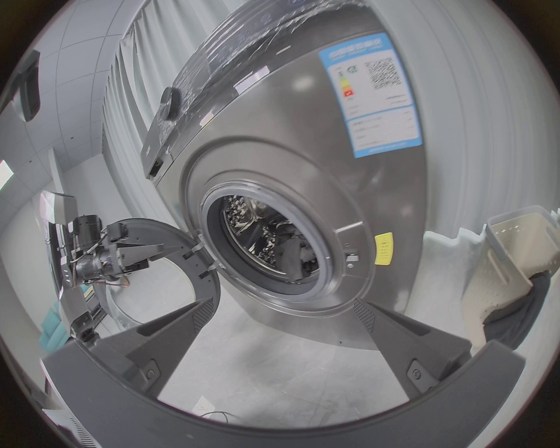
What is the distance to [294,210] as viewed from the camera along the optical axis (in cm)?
21.0

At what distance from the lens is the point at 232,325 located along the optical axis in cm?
69.1

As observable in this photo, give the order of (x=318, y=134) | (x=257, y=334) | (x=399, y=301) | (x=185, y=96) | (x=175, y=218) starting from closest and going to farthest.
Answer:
1. (x=318, y=134)
2. (x=185, y=96)
3. (x=399, y=301)
4. (x=175, y=218)
5. (x=257, y=334)

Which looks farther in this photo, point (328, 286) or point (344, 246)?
point (328, 286)

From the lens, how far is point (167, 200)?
379mm

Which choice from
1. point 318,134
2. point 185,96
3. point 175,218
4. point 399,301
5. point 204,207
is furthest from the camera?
point 175,218

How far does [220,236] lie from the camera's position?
411mm

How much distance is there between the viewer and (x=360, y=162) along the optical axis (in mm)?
134

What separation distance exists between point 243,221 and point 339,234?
0.52 m

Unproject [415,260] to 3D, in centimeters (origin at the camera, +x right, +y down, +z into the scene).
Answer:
(18.0, 4.9, 15.8)

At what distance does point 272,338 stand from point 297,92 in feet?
2.55

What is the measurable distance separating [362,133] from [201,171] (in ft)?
0.86

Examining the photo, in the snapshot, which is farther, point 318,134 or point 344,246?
point 344,246

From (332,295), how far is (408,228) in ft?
0.66

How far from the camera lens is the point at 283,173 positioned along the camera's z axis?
0.19m

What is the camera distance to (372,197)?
148 mm

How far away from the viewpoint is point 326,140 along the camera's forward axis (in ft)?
0.45

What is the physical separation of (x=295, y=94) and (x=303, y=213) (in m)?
0.14

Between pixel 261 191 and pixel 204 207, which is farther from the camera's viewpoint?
pixel 204 207

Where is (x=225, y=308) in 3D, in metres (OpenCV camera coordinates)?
(-0.335, 0.517, 0.816)

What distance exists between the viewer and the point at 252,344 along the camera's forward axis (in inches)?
22.23

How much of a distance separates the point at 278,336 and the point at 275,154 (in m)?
0.69

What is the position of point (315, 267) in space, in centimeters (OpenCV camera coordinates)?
(9.0, 11.5, 37.7)
